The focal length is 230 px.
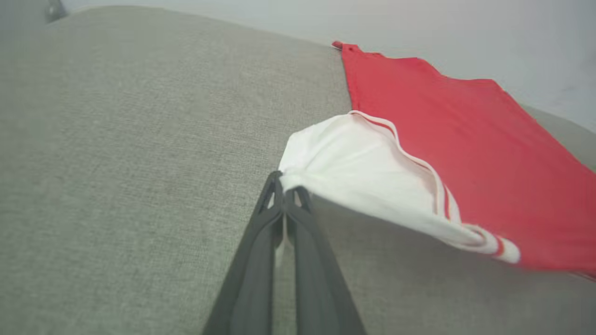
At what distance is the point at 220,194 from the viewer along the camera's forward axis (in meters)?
0.163

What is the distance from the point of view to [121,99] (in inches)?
7.94

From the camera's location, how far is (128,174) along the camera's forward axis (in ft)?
0.520

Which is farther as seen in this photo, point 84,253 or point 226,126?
point 226,126

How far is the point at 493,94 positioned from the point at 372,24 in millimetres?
297

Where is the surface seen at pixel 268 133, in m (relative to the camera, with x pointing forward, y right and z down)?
(0.208, -0.025, -0.024)

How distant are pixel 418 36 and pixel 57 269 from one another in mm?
697

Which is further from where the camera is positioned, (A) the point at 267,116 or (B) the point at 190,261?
(A) the point at 267,116

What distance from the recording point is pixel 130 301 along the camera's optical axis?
11.8 centimetres

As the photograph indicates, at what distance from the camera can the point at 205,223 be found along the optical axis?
0.490 ft

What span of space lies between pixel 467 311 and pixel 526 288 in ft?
0.218

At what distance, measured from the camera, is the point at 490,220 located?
0.197 m

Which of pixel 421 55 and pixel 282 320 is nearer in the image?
pixel 282 320

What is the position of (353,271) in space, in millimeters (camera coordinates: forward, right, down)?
(152, 38, 75)

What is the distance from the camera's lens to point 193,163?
0.569 ft

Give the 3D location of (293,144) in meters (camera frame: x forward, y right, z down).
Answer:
(0.203, -0.003, -0.014)

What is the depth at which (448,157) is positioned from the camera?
242 millimetres

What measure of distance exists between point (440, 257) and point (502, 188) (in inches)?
5.03

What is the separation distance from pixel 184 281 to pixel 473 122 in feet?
1.213

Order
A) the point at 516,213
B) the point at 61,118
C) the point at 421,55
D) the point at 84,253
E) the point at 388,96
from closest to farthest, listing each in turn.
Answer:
the point at 84,253, the point at 61,118, the point at 516,213, the point at 388,96, the point at 421,55

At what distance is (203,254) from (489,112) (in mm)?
415

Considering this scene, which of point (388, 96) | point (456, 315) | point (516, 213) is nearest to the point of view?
point (456, 315)

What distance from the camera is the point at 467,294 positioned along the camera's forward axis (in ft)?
0.514
